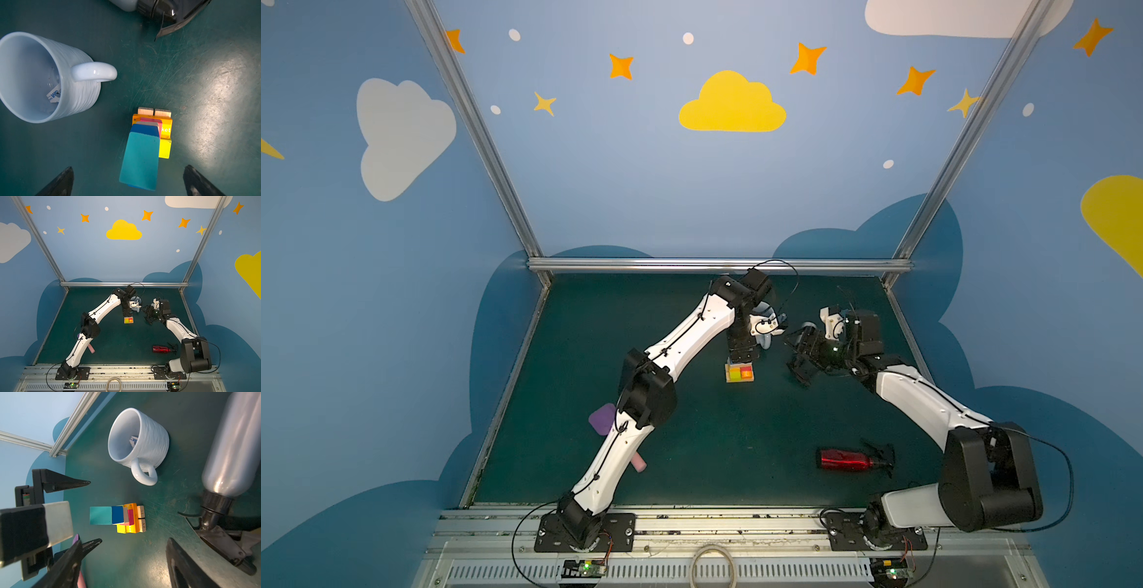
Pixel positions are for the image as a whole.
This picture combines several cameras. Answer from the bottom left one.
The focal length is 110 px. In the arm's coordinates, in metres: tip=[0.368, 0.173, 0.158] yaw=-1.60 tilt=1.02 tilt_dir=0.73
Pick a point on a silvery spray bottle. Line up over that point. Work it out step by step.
Silvery spray bottle: pixel (238, 443)
Spot straight below the gripper: (182, 525)
Error right in the image: about 0.082 m
Error up in the image: about 0.092 m
Image right, in the arm's axes = (cos(yaw), sin(yaw)) = (cos(-1.60), sin(-1.60)) = (-0.029, -1.000)
Image up, in the arm's axes = (-sin(yaw), cos(yaw)) = (1.000, -0.029)
Move = error right * image right + error up * image up = 0.082 * (-0.029, -1.000) + 0.092 * (1.000, -0.029) = (0.090, -0.085) m
New position = tip + move = (0.368, 0.173) + (0.090, -0.085) = (0.458, 0.088) m
Distance to move = sqrt(0.090^2 + (-0.085)^2) = 0.124 m
Already lined up (within 0.02 m)? 0.124 >= 0.02, so no
